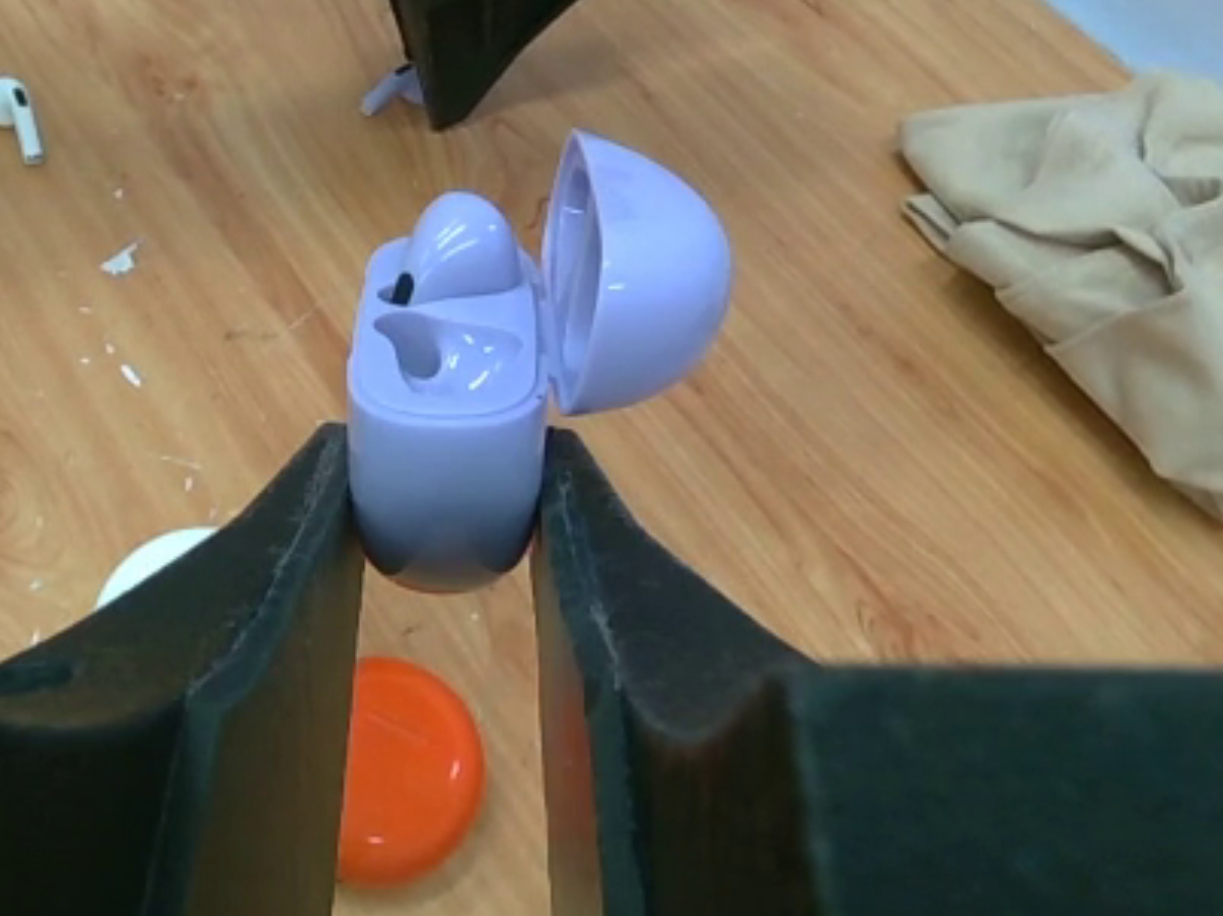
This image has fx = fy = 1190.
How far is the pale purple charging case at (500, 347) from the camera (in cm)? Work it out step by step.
Actual size ≈ 4.8 cm
Endpoints: (353, 512), (661, 167)
Size in pixels = √((661 - 353)² + (512 - 167)²) = 462 px
Distance = focal length × actual size / size in pixels = 1190 × 4.8 / 462 = 12.4 cm
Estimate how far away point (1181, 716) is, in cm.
3.4
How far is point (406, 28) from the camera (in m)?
0.404
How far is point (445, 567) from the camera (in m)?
0.121
